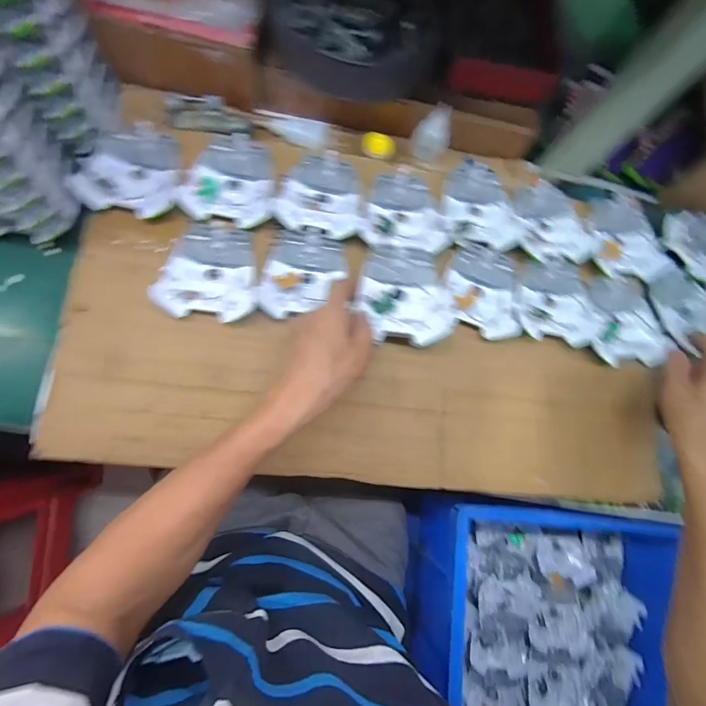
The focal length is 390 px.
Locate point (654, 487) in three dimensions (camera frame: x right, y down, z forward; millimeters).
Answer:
(359, 160, 468)

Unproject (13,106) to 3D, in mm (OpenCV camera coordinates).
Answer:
(-297, -216, 345)

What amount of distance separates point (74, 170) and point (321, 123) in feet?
0.936

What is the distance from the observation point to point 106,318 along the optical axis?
41.8 cm

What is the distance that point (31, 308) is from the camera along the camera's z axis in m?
0.464

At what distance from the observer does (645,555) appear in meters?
0.667

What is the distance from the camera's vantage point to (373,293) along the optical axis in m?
0.427

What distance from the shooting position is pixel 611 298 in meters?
0.494

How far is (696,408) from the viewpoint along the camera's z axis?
381mm

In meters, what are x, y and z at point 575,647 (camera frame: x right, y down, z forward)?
(0.358, 0.475, 0.634)

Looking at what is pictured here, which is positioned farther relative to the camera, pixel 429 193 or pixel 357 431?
pixel 429 193

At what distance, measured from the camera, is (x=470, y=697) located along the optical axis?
2.081 feet

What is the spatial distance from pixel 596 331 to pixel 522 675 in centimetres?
56.4

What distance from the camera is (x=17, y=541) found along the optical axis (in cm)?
77.4

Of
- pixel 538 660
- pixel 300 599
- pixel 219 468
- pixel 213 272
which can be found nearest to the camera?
pixel 219 468

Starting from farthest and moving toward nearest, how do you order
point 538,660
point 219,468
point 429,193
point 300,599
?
point 538,660
point 429,193
point 300,599
point 219,468

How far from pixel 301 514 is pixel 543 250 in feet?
1.490

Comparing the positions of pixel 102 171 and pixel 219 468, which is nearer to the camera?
pixel 219 468

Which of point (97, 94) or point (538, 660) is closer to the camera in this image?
point (97, 94)

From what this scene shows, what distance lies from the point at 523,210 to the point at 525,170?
0.061m

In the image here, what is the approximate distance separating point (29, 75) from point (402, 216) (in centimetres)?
38.8

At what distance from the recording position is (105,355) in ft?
1.353

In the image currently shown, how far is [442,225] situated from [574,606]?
25.60 inches
